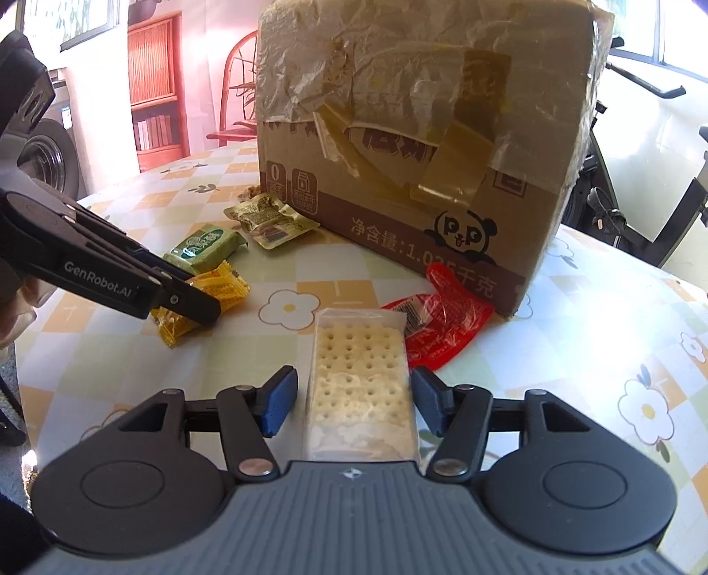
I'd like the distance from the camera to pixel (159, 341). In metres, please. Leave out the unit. 0.186
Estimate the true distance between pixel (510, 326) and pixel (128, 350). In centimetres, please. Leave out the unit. 25.8
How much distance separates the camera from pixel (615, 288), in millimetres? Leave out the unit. 257
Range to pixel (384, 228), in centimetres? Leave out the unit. 25.4
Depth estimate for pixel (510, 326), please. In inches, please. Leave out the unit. 8.3
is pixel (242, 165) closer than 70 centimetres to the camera Yes.
